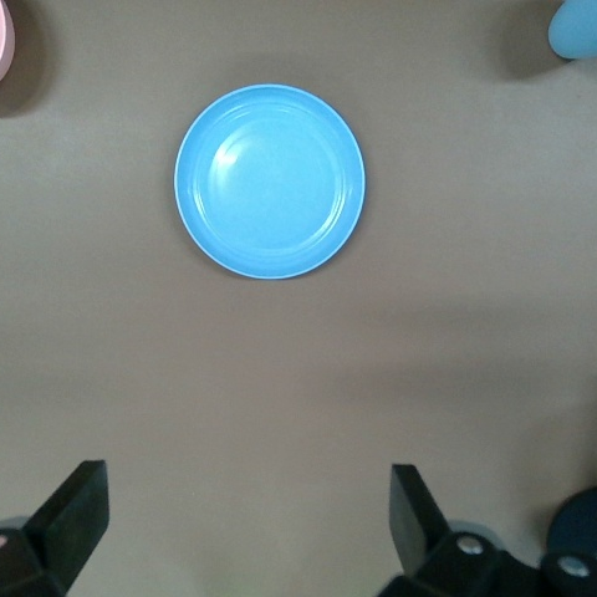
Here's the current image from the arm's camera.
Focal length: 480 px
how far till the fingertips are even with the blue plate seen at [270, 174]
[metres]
0.368 meters

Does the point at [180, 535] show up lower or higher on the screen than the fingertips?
lower

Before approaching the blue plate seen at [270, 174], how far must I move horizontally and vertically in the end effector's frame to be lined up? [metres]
0.002 meters to the left, 0.152 meters up

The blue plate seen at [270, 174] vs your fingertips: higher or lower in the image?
higher

